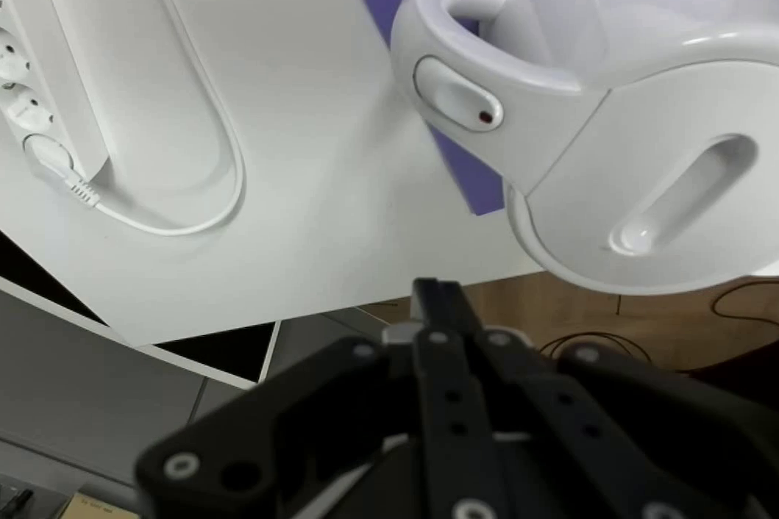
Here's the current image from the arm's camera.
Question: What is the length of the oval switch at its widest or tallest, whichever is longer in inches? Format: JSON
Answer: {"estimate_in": 1.5}

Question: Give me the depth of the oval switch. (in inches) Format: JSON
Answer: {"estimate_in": 8.0}

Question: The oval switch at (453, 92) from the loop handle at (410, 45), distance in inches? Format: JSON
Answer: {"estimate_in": 1.1}

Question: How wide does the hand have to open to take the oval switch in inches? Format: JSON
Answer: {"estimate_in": 0.6}

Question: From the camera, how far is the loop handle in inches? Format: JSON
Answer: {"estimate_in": 8.4}

